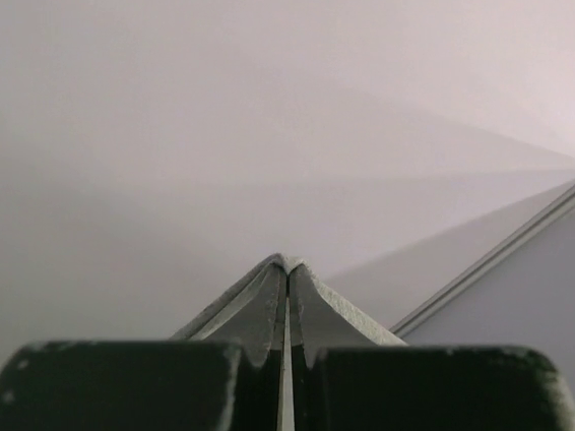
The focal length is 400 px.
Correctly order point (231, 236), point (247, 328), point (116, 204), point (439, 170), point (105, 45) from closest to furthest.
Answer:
point (247, 328), point (105, 45), point (116, 204), point (231, 236), point (439, 170)

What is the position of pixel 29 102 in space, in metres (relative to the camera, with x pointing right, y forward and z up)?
(-0.198, 0.300, 0.087)

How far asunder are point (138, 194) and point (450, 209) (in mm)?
538

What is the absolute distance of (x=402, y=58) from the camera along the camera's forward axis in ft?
1.40

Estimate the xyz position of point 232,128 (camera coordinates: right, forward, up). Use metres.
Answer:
(-0.055, 0.394, 0.088)

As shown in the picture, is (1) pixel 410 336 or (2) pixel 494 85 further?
(1) pixel 410 336

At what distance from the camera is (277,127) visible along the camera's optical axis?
1.366ft

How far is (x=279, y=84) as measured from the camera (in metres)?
0.38

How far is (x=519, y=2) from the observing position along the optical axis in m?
0.44

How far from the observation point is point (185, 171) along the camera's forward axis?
1.326 ft

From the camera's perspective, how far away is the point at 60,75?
29.8 cm

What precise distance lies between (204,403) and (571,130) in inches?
34.09

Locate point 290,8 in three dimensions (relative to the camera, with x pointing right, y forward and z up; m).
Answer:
(0.002, 0.338, 0.179)

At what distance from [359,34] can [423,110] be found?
15.8cm

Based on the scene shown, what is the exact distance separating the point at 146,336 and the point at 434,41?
1.775 feet

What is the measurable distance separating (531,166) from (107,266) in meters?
0.73

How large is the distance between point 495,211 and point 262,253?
519mm

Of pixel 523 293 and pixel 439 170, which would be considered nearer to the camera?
pixel 439 170

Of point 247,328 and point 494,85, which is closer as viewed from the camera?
point 247,328

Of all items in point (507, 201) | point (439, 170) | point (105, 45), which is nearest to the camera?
point (105, 45)

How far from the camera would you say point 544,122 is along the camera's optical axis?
63.6 centimetres

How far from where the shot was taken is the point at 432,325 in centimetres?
94.9

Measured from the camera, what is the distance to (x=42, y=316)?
45.4 cm
